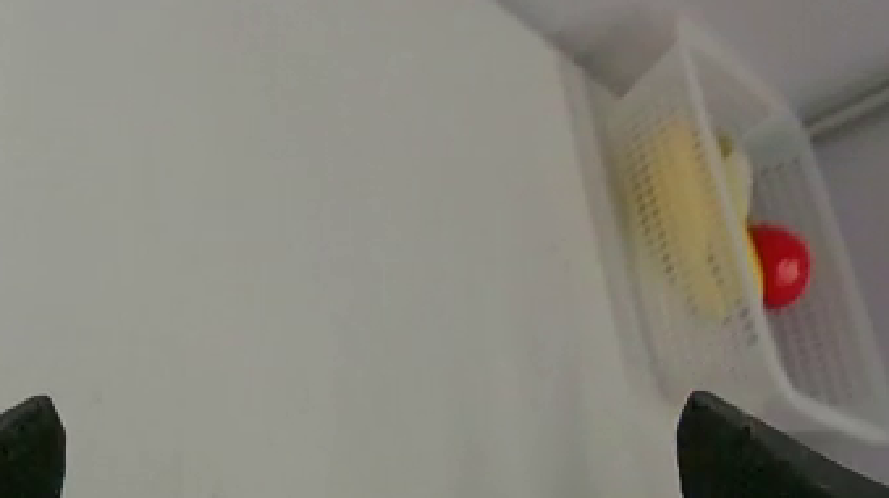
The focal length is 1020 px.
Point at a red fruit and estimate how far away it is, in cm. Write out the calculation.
Position in the image: (782, 266)
Endpoints: (777, 227), (791, 302)
Span in the image = sqrt((791 - 777)^2 + (302 - 227)^2) = 76 px
Physical span ≈ 6.8 cm
Distance = focal length * physical span / span in the image = 1020 * 6.8 / 76 = 91.3 cm
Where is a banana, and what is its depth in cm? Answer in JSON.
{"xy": [685, 197], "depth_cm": 81.6}
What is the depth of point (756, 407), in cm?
74.7
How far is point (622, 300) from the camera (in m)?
0.767
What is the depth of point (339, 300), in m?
0.530
